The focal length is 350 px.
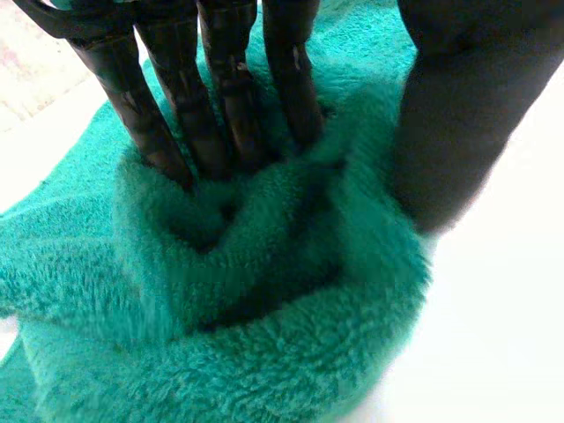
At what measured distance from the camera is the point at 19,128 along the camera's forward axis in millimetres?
538

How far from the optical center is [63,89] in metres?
0.588

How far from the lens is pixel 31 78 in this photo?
0.552m

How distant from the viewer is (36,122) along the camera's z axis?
0.522m
